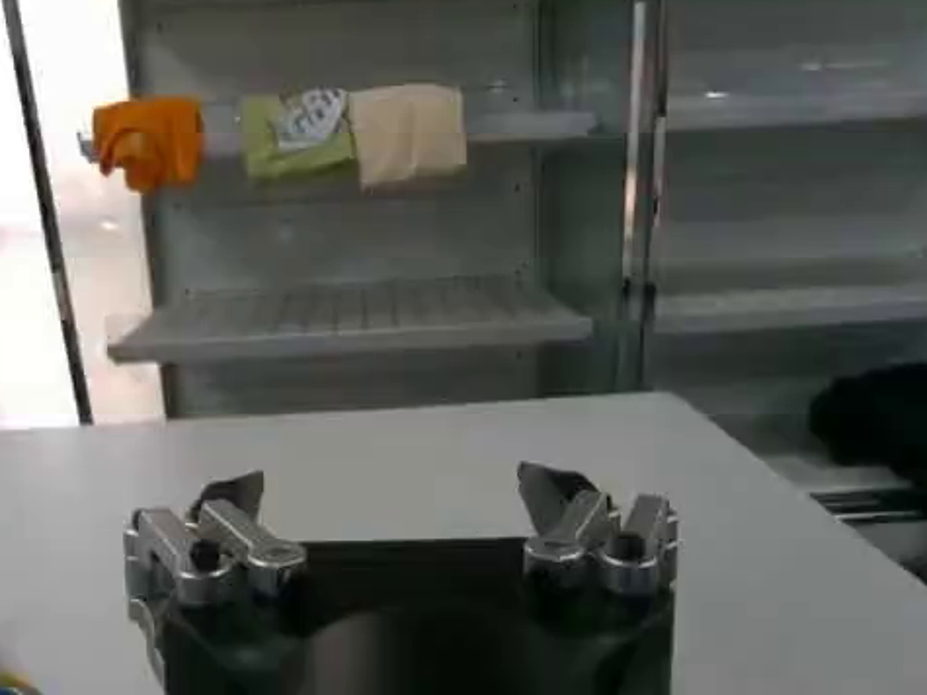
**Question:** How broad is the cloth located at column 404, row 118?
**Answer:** Roughly 18.7 cm

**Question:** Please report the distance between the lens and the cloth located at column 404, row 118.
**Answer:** Roughly 110.3 cm

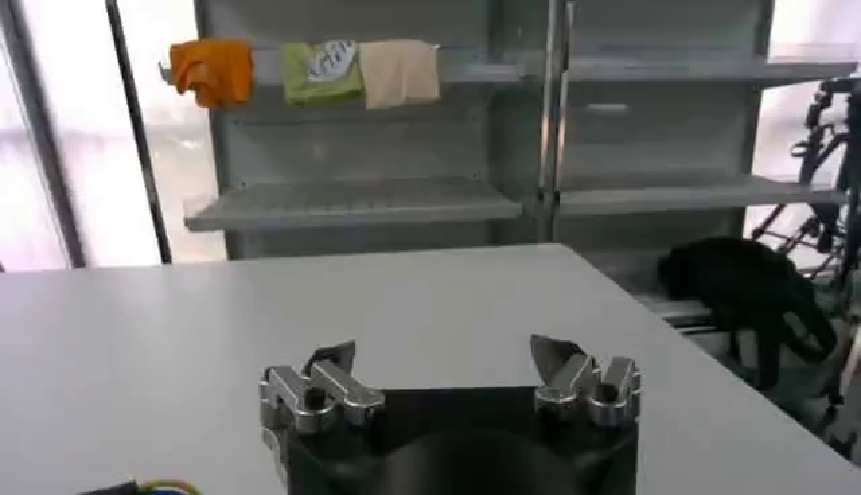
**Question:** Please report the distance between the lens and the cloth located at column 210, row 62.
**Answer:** Roughly 104.4 cm

